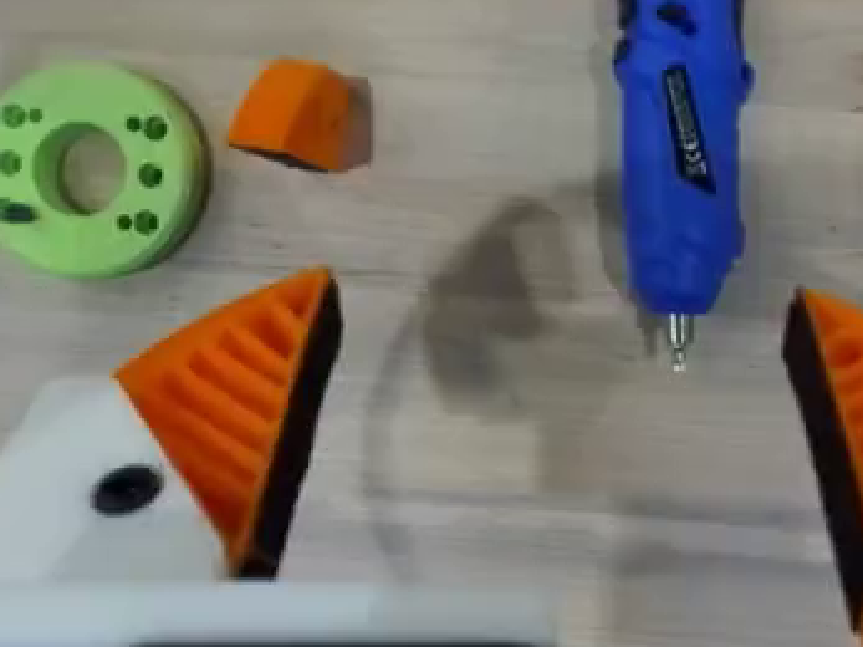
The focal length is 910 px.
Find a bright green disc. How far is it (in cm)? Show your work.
Pixel: (70, 100)
Endpoints: (90, 65), (90, 277)
Apparent size = 277 − 65 = 212 px
Real size ≈ 8.6 cm
Distance from the camera = focal length × real size ÷ apparent size = 910 × 8.6 ÷ 212 = 36.9 cm
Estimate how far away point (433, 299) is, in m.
0.389
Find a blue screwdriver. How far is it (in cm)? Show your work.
Pixel: (685, 73)
Endpoints: (623, 92), (750, 84)
Apparent size = √((750 − 623)² + (92 − 84)²) = 127 px
Real size ≈ 5.0 cm
Distance from the camera = focal length × real size ÷ apparent size = 910 × 5.0 ÷ 127 = 35.8 cm
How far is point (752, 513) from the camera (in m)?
0.389
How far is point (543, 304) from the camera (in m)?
0.389
